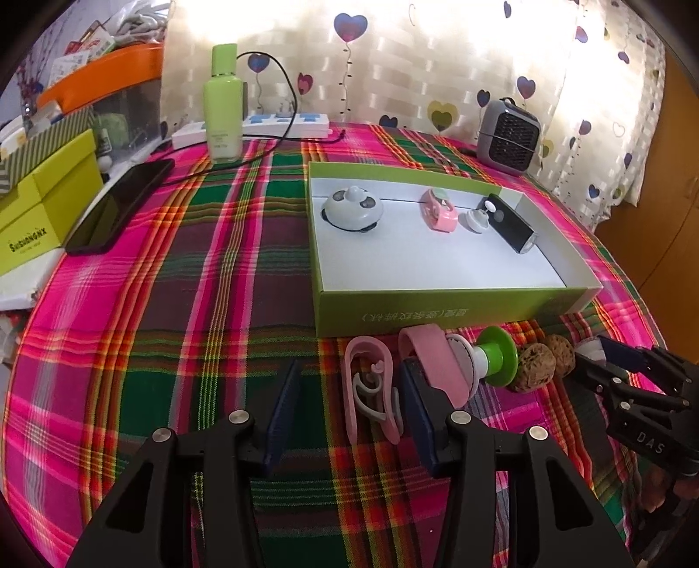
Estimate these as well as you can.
Which is at a greater distance from the camera, the pink gadget @ (x=438, y=210) or the green-and-white spool? -> That would be the pink gadget.
Which is at a greater distance from the camera, the pink clip or the round grey gadget @ (x=351, y=210)? -> That would be the round grey gadget.
Which is at a greater distance from the camera, the green box or the green bottle? -> That would be the green bottle.
In this image, is the round grey gadget @ (x=351, y=210) narrower than 9.3cm? -> Yes.
